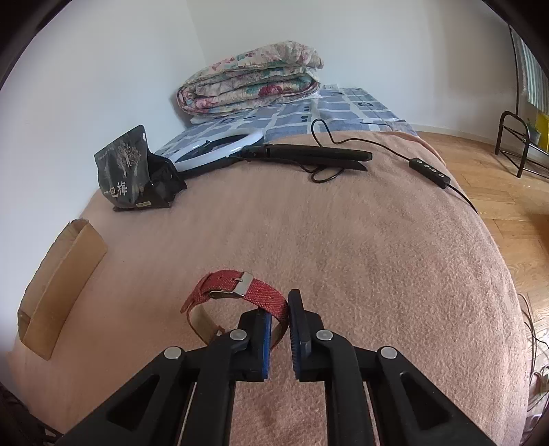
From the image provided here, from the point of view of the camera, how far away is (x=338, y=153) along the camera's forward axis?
10.91 inches

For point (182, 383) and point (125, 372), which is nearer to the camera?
point (182, 383)

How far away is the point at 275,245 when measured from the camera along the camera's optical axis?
0.683ft

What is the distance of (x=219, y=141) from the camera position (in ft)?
1.727

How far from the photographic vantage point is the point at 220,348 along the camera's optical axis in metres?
0.069

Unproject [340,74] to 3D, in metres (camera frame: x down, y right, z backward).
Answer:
(-1.065, 0.425, -1.025)

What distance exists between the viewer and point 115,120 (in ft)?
1.904

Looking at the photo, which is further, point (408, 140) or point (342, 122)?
point (342, 122)

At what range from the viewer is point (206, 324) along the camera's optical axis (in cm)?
12.3

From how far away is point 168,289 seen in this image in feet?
0.644

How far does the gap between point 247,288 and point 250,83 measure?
1049 mm

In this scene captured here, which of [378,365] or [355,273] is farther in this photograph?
[355,273]

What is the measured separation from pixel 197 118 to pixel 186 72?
15.77 inches

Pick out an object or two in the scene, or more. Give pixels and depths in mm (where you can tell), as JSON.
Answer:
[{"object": "red watch", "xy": [236, 292], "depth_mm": 97}, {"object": "pink blanket", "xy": [343, 240], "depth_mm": 193}, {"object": "cardboard box", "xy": [58, 292]}, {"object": "black snack bag", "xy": [125, 168], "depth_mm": 314}, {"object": "ring light", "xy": [219, 148]}, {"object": "folded quilt", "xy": [250, 79], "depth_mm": 789}]

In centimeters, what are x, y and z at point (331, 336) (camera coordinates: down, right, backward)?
(3.9, 2.3, -7.6)

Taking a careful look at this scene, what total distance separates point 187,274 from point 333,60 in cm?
147.5

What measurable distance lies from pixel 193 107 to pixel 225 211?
37.98 inches

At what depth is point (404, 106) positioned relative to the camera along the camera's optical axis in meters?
1.052
